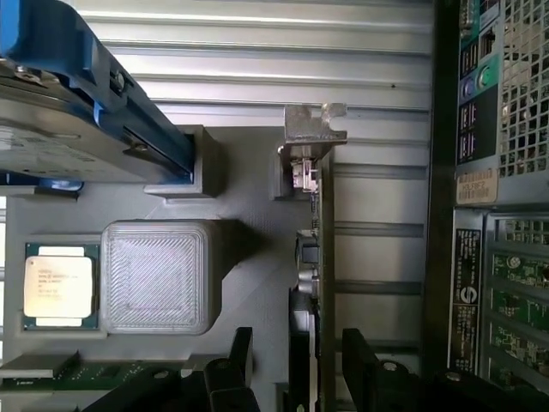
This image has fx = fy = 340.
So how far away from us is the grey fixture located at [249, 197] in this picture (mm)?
221 millimetres.
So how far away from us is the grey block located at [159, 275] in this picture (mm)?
81 millimetres.
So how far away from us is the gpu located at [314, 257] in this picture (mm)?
151 millimetres.
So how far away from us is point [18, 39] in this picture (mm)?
63 millimetres.
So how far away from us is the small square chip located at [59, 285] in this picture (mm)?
203 millimetres.
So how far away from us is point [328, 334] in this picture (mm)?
218 millimetres.
